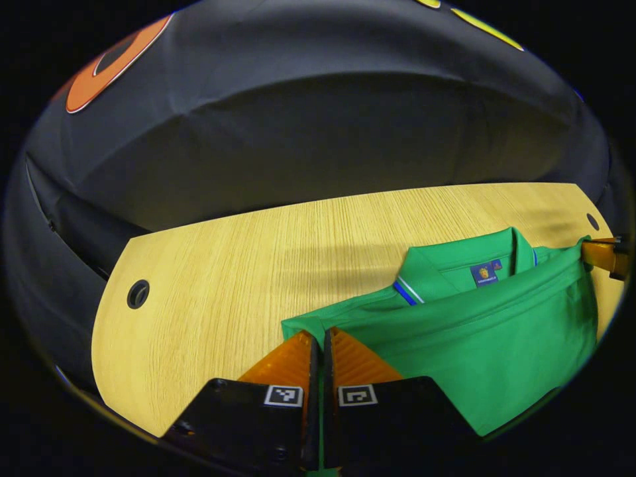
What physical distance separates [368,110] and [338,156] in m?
0.068

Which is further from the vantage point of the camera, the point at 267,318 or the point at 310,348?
the point at 267,318

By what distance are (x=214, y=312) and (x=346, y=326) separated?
144mm

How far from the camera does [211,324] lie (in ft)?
0.625

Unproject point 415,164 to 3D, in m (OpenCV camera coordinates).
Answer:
(0.119, -0.103, 0.225)

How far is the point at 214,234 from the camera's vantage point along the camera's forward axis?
0.288 m

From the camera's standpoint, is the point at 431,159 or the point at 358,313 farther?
the point at 431,159

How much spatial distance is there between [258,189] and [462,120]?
266mm

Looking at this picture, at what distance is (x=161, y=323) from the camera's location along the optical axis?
0.638 ft

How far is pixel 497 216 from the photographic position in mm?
222

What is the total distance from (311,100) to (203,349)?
0.972 feet

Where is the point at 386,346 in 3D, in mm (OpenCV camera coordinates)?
(55, 99, 145)

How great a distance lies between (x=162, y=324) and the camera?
0.633 feet

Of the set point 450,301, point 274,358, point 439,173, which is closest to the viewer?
point 274,358

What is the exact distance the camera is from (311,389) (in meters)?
0.069

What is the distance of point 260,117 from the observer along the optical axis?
0.544ft

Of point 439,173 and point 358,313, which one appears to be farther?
point 439,173

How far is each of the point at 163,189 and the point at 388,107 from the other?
29.4 cm

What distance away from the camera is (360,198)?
0.911ft

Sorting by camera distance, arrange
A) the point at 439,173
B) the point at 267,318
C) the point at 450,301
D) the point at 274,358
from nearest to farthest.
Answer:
the point at 274,358 → the point at 450,301 → the point at 267,318 → the point at 439,173

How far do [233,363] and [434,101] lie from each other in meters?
0.352

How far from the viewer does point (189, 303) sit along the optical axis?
0.213m

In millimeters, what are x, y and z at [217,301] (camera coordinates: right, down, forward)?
(-114, 80, 211)
